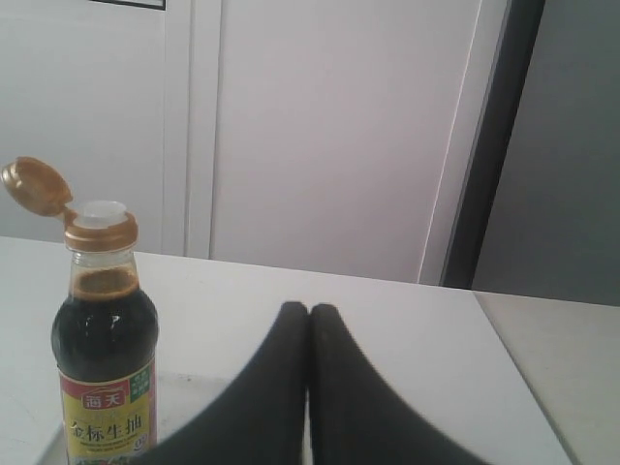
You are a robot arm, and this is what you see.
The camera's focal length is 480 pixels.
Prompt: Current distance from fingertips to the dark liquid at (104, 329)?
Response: 22.6 cm

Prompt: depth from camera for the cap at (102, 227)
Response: 28.7 cm

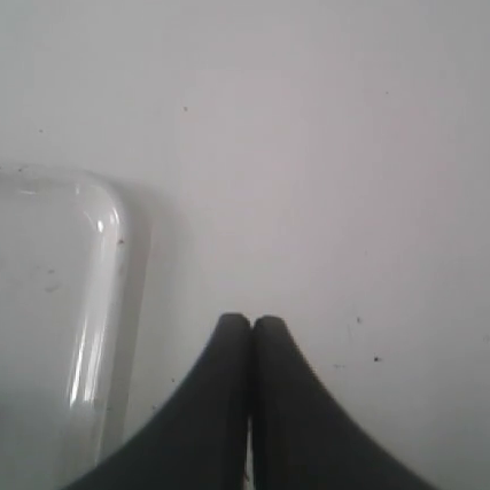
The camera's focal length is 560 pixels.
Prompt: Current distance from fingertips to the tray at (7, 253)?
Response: 18.0 cm

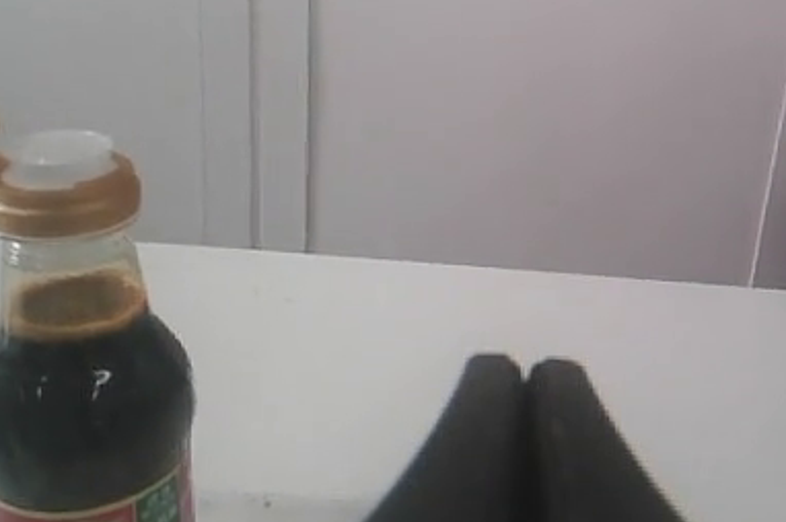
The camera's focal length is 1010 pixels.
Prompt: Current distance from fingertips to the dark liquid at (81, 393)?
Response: 22.7 cm

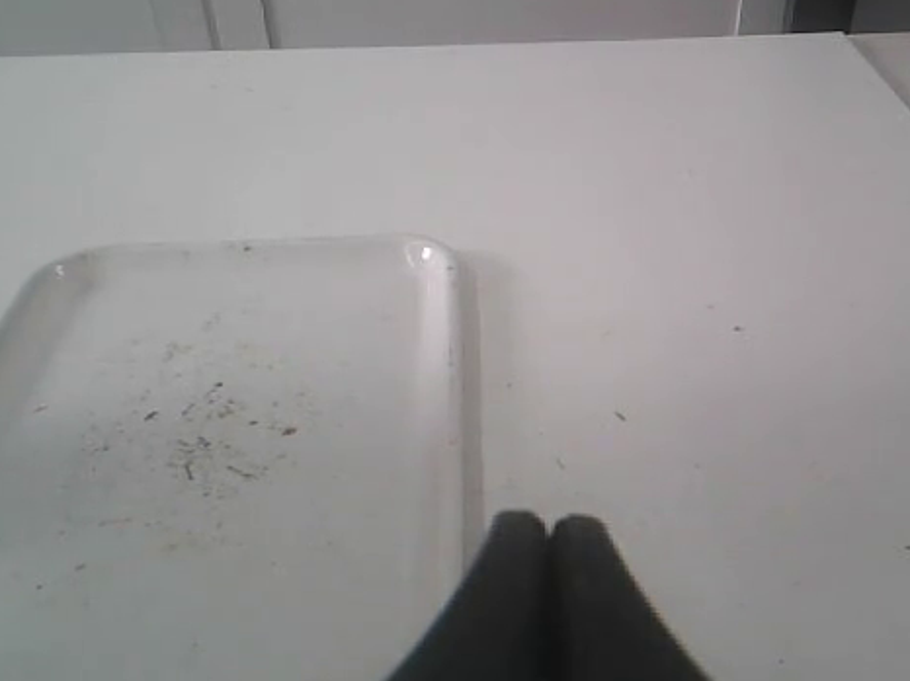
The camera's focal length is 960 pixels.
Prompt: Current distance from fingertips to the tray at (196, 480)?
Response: 26.0 cm

